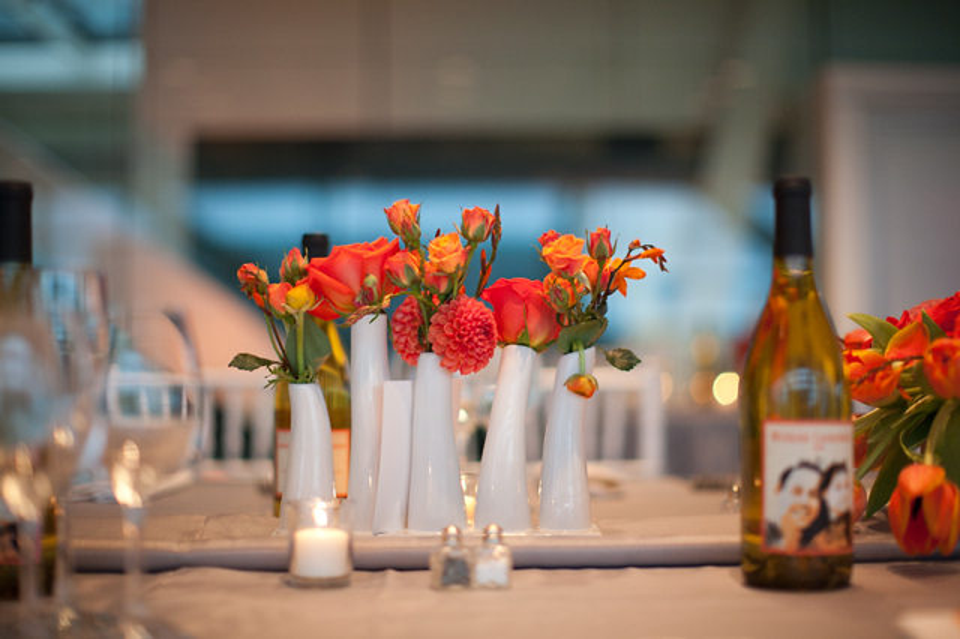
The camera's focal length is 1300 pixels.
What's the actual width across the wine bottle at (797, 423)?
roughly 7.7 cm
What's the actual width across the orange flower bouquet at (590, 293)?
roughly 9.8 cm
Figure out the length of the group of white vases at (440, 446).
roughly 23.8 cm
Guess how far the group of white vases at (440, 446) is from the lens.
roughly 104.5 cm
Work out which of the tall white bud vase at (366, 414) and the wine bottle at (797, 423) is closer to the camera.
the wine bottle
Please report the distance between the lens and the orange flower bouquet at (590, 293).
roughly 105.3 cm
